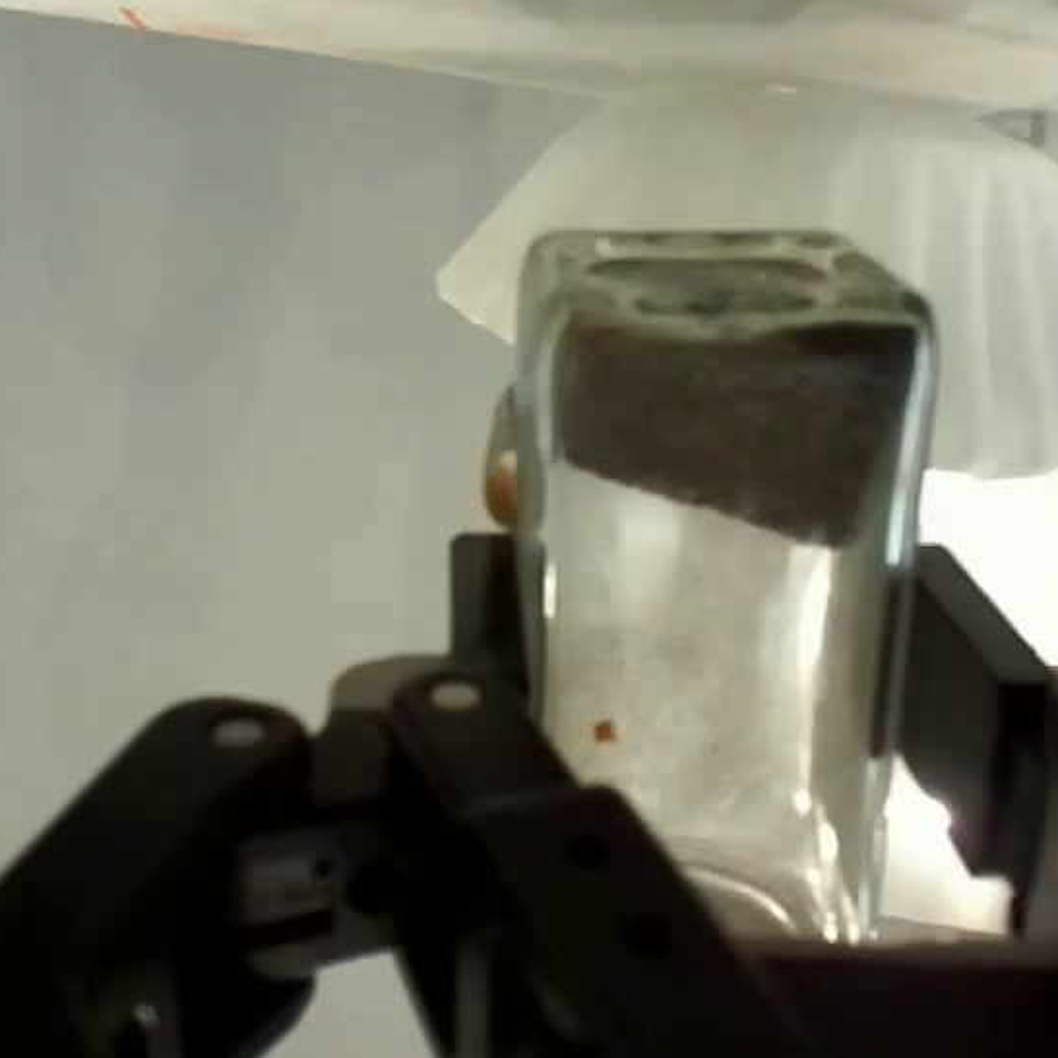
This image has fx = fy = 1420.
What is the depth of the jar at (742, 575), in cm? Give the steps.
Real size ~ 4.0 cm
Edges: (516, 552), (901, 592)
Size in pixels = sqrt((901 - 516)**2 + (592 - 552)**2) = 387 px
Depth = focal length * real size / size in pixels = 1420 * 4.0 / 387 = 14.7 cm
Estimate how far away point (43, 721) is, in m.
2.03
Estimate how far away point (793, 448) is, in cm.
14.3
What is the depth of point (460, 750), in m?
0.12
